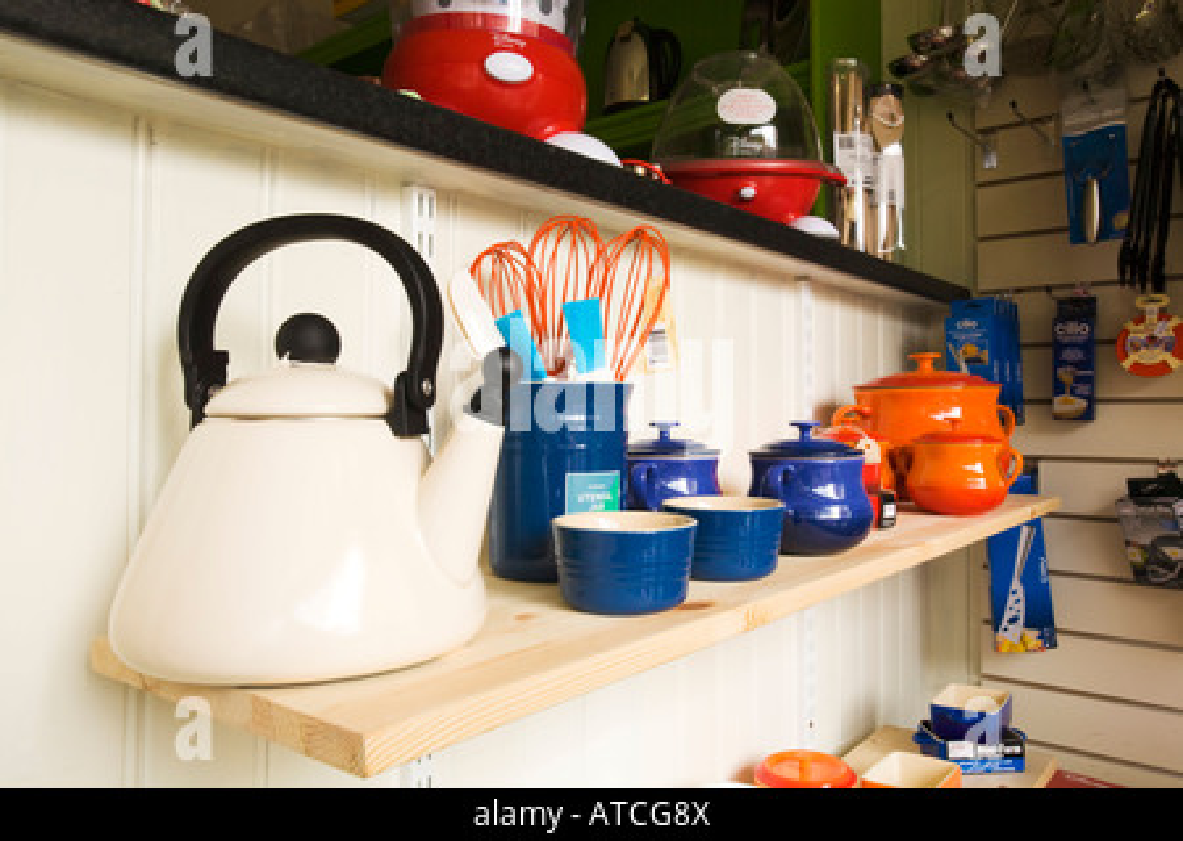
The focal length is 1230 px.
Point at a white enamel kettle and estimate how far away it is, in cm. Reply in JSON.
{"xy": [308, 495], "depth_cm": 65.2}
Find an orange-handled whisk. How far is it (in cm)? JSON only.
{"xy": [563, 279], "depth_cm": 101.1}
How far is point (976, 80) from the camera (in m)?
1.509
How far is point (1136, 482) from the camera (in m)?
1.435
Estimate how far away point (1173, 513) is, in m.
1.383
